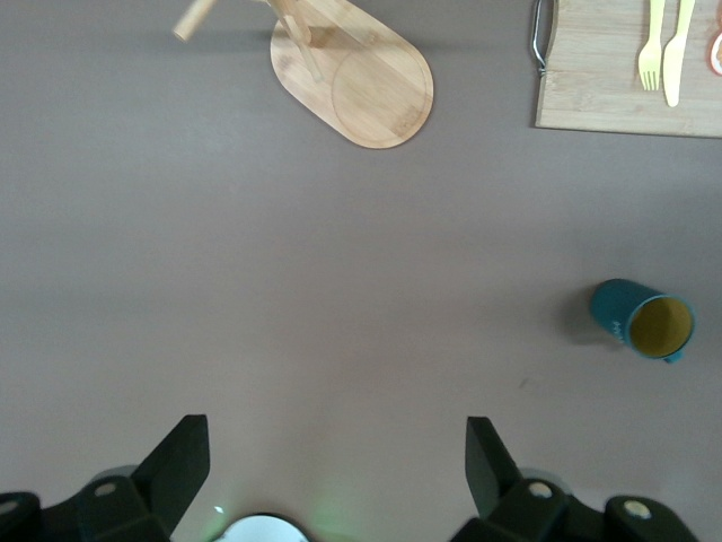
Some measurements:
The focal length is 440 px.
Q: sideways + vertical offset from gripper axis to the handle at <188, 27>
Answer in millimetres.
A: 116 to the left / 226 up
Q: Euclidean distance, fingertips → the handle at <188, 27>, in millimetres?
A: 303
